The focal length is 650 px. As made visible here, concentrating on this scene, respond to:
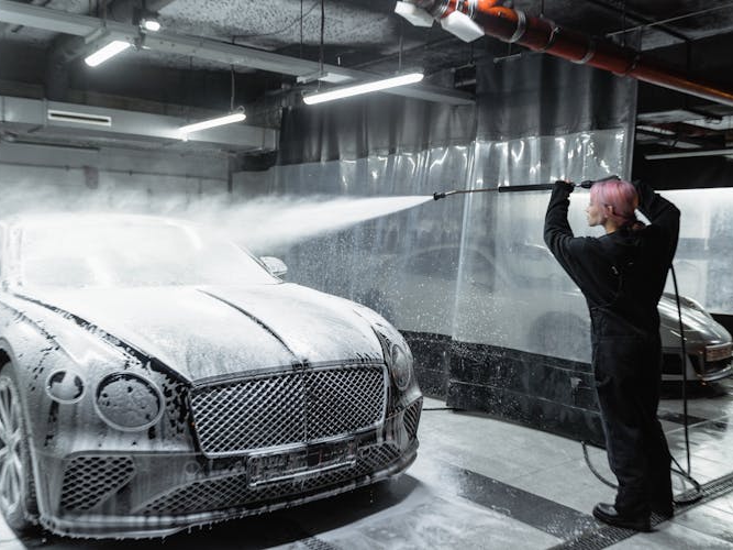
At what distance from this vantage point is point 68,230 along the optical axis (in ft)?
13.9

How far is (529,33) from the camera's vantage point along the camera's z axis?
4.20m

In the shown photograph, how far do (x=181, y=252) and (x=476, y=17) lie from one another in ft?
7.89

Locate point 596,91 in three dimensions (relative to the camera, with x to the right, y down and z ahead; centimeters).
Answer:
(177, -141, 499)

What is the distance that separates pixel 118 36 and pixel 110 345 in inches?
134

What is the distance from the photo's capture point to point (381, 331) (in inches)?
146

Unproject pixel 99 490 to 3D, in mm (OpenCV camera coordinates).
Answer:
(-1096, 882, 2690)

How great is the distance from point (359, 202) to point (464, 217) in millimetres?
1980

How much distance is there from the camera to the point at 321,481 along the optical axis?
3.06 metres

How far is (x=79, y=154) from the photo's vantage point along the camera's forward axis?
10.2 meters

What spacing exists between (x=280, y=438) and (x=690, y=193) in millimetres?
9524

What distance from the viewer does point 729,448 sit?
4982 millimetres

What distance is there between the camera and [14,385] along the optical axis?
3073 millimetres

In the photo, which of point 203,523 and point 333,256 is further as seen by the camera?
point 333,256

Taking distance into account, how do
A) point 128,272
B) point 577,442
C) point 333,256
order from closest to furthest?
point 128,272 < point 577,442 < point 333,256

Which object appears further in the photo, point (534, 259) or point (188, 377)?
point (534, 259)

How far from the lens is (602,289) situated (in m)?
3.32

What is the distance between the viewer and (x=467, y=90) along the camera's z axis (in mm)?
6709

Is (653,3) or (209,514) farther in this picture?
(653,3)

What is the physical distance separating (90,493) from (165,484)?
0.30 m

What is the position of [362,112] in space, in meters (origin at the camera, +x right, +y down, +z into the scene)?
(-0.05, -1.90, 7.64)

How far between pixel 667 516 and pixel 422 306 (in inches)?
136

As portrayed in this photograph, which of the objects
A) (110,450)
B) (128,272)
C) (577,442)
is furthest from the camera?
(577,442)
